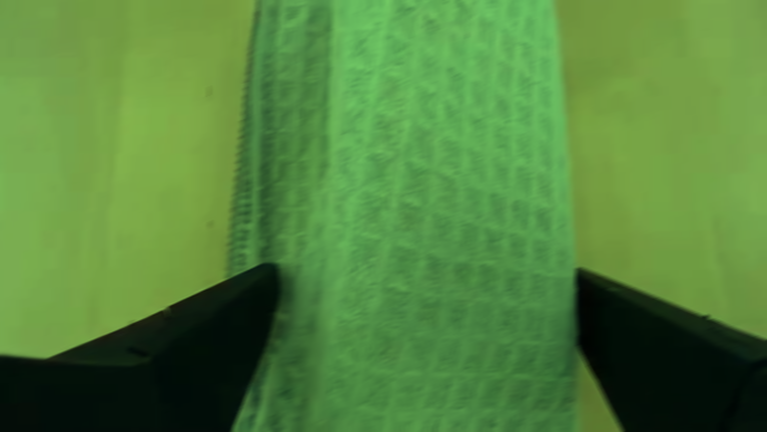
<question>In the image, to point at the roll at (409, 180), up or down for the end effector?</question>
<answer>up</answer>
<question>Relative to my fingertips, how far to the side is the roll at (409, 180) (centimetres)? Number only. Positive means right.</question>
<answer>-0.5</answer>
